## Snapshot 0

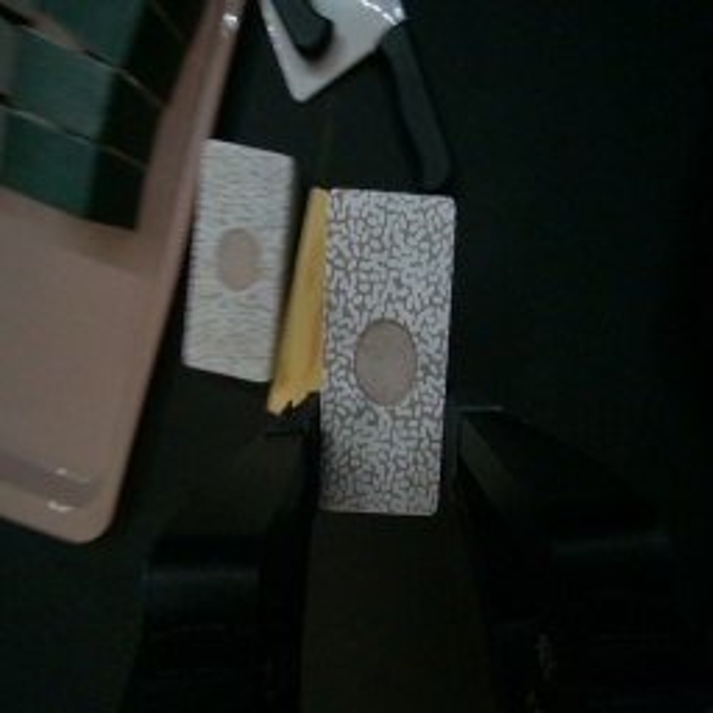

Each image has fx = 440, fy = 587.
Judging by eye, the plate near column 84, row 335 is 19.4 centimeters from the camera.
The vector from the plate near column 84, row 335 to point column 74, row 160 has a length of 6.6 centimeters.
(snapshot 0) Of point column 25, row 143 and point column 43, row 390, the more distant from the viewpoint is point column 43, row 390.
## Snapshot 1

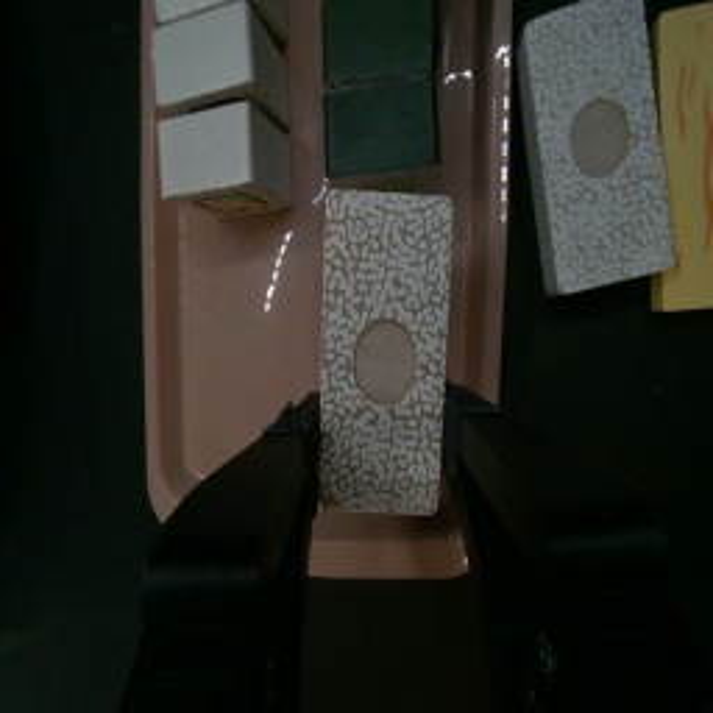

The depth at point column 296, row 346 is 17.3 centimeters.
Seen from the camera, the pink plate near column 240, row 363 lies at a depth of 17.8 centimeters.
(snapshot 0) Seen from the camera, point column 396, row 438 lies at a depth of 11.9 centimeters.
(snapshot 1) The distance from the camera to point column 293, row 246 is 17.0 centimeters.
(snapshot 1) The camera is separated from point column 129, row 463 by 19.5 centimeters.
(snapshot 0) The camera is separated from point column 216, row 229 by 17.3 centimeters.
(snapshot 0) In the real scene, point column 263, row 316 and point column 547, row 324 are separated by 12.4 centimeters, point to point.
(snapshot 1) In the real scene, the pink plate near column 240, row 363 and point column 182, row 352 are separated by 2.7 centimeters, point to point.
